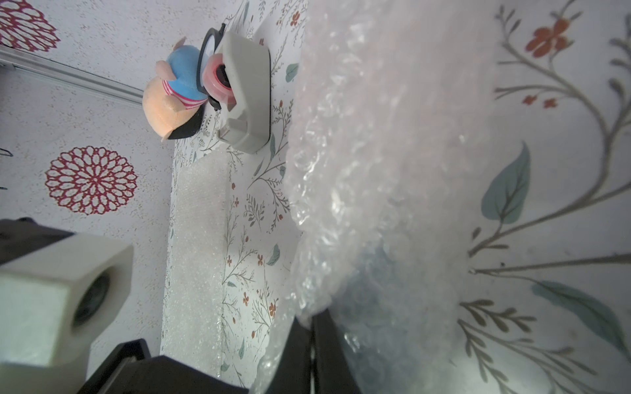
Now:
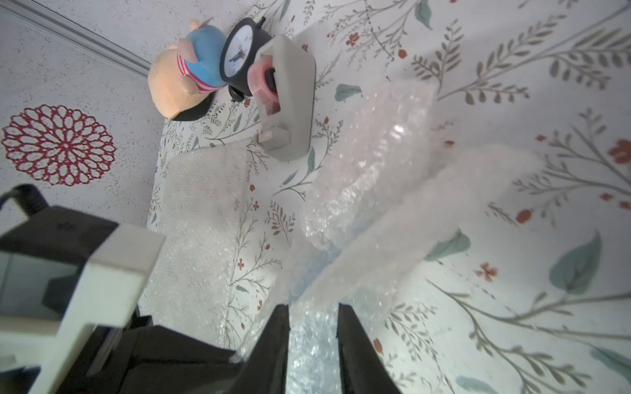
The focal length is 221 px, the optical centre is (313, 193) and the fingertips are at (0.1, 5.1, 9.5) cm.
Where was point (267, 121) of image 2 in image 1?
[228, 116]
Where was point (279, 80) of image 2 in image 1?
[230, 74]
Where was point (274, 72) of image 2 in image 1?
[225, 68]
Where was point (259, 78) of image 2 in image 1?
[210, 77]
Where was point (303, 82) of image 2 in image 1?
[256, 71]
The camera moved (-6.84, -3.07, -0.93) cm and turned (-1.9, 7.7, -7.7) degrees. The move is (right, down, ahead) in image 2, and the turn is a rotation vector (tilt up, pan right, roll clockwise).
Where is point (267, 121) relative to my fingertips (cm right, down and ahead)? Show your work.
In image 1: (228, 116)
Lens distortion: small
Corrected for the turn = (228, 116) rotated by (1.9, -7.7, 7.7) degrees = (203, 89)
Parallax in x = 203 - 267 = -64 px
Pixels from centre = 203 - 313 = -110 px
Depth = (focal length * move right - pixels from centre * move ahead) / parallax = (221 * (-6.84) - (-110) * (-0.93)) / (-64) = (-1511.64 - 102.3) / (-64) = -1613.94 / (-64) = 25.2 cm
Right of the camera: about -5.2 cm
Down from the camera: about -7.7 cm
From the fingertips = (right, down, depth) - fingertips = (-5.2, -7.7, 25.2) - (0.1, 5.1, 9.5) = (-5.3, -12.8, 15.7) cm
Between the fingers? no
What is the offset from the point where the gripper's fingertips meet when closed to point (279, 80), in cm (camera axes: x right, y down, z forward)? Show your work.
In image 1: (230, 74)
Lens distortion: small
Corrected for the turn = (230, 74) rotated by (1.9, -7.7, 7.7) degrees = (211, 44)
Parallax in x = 211 - 279 = -68 px
Pixels from centre = 211 - 313 = -102 px
Depth = (focal length * move right - pixels from centre * move ahead) / parallax = (221 * (-6.84) - (-102) * (-0.93)) / (-68) = (-1511.64 - 94.86) / (-68) = -1606.5 / (-68) = 23.6 cm
Right of the camera: about -3.5 cm
Down from the camera: about -11.2 cm
From the fingertips = (right, down, depth) - fingertips = (-3.5, -11.2, 23.6) - (0.1, 5.1, 9.5) = (-3.6, -16.3, 14.1) cm
Between the fingers? no
